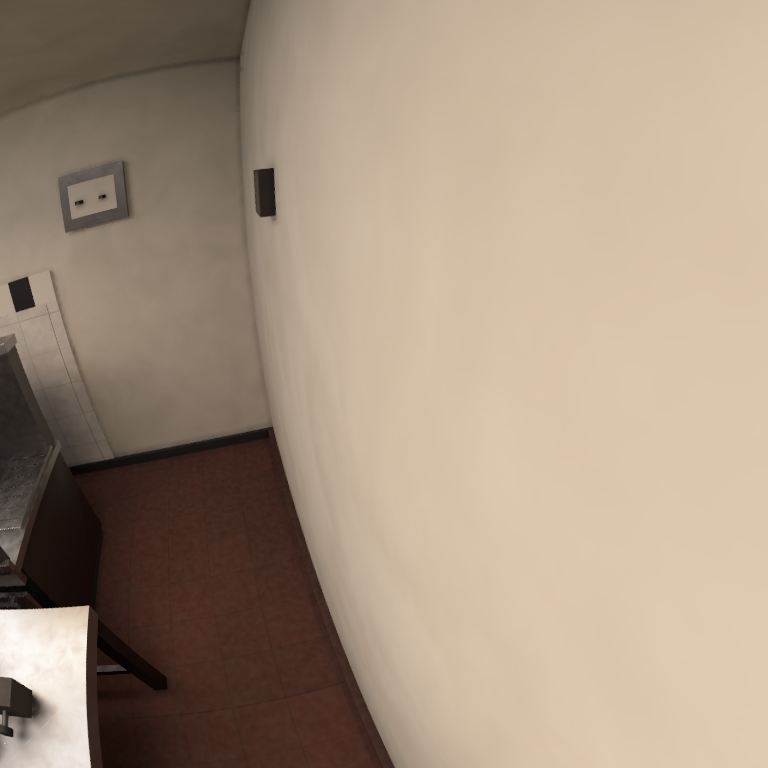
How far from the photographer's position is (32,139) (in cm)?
156.2

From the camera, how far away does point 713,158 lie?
2.67 inches

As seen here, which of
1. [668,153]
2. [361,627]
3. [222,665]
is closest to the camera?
[668,153]

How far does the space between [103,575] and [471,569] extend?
2.93 metres

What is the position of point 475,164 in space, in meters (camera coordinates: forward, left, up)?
(0.169, -0.044, 0.106)

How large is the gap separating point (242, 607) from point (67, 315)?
2.41m

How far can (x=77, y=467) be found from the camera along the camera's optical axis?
279.3cm

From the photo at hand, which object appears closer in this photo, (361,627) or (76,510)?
(361,627)

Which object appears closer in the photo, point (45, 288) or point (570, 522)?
point (570, 522)

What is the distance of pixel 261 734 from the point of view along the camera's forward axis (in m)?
1.37

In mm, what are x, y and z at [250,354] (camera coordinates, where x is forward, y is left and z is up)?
(3056, 1071, 237)

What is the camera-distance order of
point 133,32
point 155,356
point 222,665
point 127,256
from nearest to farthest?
point 133,32, point 222,665, point 127,256, point 155,356

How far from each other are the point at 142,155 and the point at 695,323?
298.0 cm

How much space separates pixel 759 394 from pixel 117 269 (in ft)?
10.21

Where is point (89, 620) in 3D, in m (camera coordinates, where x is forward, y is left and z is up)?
(1.069, 1.170, -0.939)

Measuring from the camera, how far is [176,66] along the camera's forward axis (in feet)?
5.81

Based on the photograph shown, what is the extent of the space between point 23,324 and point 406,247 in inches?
131.02

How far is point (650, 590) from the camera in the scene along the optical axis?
112mm

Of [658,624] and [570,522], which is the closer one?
[658,624]

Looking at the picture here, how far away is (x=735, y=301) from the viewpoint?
7.5 centimetres

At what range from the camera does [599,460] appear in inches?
5.32

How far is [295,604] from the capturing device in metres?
2.08

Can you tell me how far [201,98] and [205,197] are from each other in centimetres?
71.9
